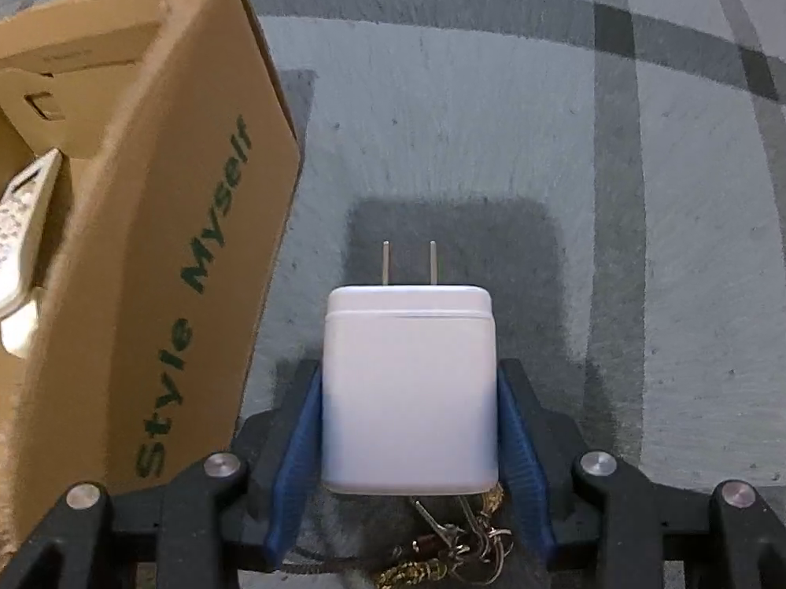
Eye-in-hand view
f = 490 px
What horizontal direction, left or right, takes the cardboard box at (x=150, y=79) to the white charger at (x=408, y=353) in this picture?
right
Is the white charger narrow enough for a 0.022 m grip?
no
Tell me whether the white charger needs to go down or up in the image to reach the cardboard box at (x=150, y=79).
up
